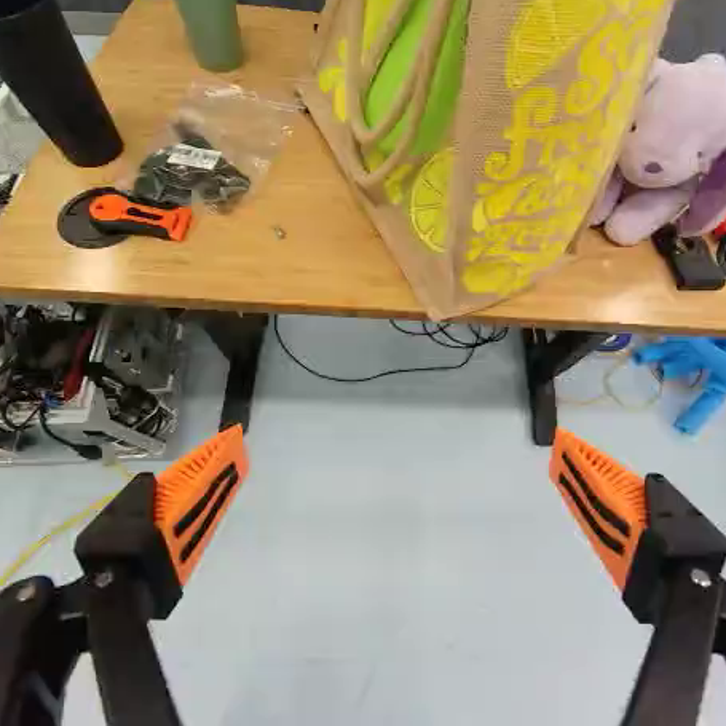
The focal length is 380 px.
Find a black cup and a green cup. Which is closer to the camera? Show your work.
Black cup: at (40, 71), depth ≈ 35.9 cm
Green cup: at (201, 13), depth ≈ 49.2 cm
Compare the depths: 35.9 < 49.2
Closer to the camera: black cup
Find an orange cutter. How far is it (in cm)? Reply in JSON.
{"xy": [141, 214], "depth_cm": 42.6}
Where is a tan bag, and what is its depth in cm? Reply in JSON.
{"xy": [549, 153], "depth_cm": 28.4}
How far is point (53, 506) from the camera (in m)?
0.91
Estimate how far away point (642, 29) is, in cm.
24.3
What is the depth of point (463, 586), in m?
0.93
